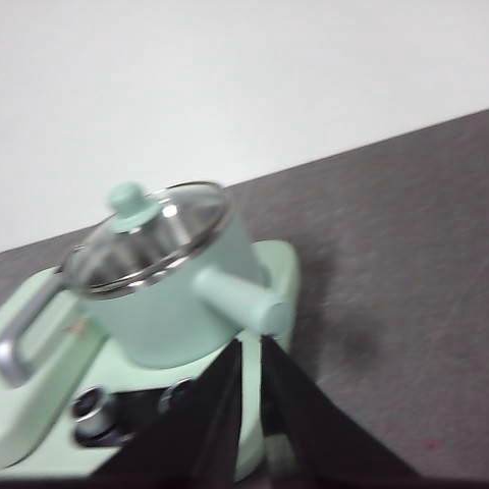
The actual length of the lid is close to 14.3 cm.
